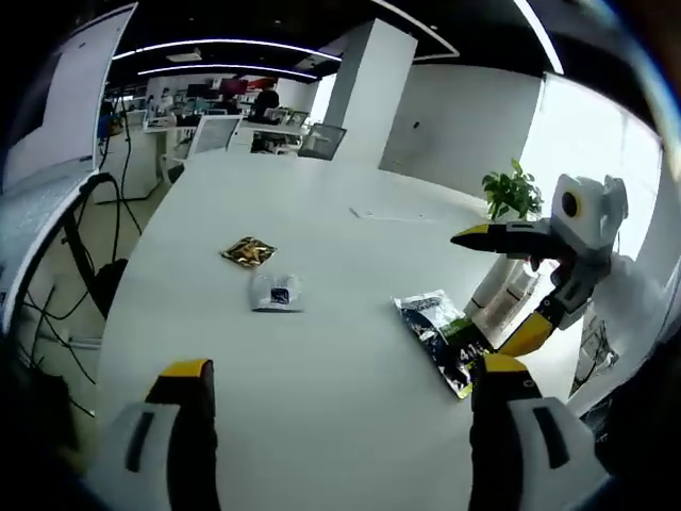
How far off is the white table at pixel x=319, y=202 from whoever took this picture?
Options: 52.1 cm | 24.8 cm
52.1 cm
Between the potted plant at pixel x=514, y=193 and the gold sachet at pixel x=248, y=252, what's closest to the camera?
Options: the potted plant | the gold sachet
the gold sachet
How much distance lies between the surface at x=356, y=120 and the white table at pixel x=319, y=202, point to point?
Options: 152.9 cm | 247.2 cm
247.2 cm
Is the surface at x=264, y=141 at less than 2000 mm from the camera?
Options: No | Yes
No
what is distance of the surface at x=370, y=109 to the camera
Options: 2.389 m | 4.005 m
2.389 m
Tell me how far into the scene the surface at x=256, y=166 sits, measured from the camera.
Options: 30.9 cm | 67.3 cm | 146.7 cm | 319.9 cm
67.3 cm
